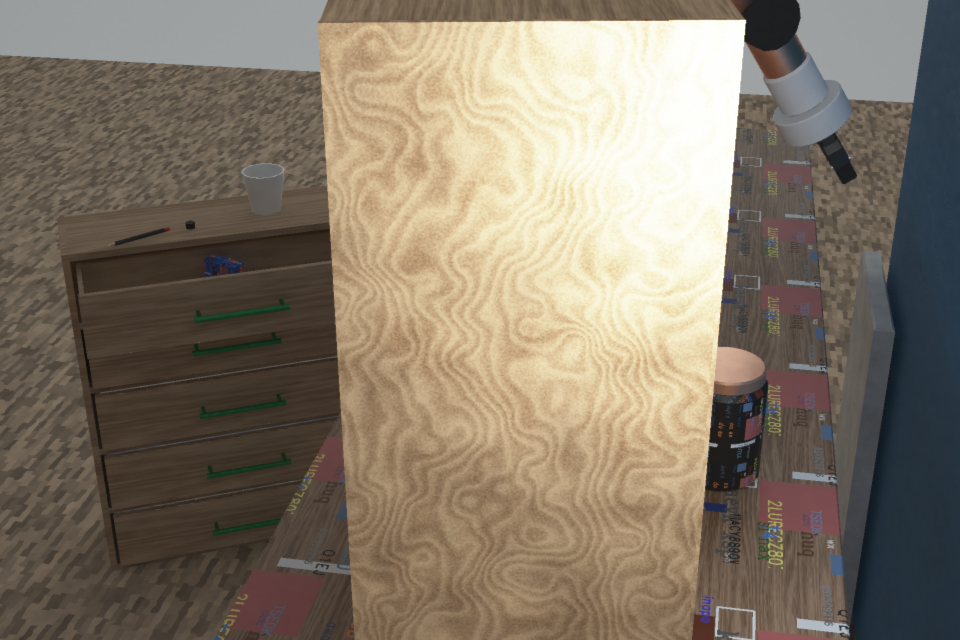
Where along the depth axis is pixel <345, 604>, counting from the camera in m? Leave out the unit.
1.19
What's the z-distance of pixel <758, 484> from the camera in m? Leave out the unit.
1.35
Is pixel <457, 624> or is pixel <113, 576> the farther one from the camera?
pixel <113, 576>
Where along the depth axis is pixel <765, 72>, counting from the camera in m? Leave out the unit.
1.46
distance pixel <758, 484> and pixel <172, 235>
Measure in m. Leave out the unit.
1.39
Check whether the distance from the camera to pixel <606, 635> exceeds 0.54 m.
Yes.
